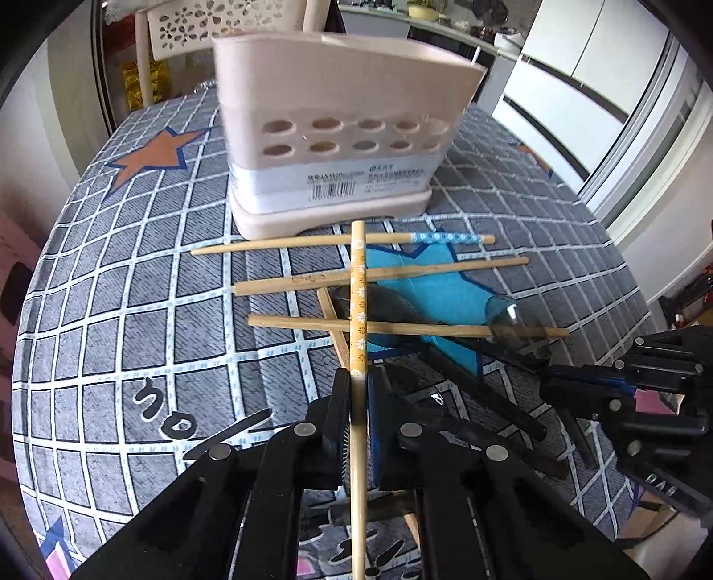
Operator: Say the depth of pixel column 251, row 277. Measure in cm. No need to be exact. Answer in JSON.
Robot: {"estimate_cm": 16}
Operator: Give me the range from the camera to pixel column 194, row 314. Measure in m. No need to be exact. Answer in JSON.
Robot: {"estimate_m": 0.14}
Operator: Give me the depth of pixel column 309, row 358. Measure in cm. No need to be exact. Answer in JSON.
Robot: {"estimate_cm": 14}
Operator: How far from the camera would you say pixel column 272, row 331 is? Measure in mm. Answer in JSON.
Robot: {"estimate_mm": 144}
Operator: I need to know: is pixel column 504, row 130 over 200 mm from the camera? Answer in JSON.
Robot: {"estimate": true}
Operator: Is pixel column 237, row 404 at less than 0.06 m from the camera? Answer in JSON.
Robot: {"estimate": false}
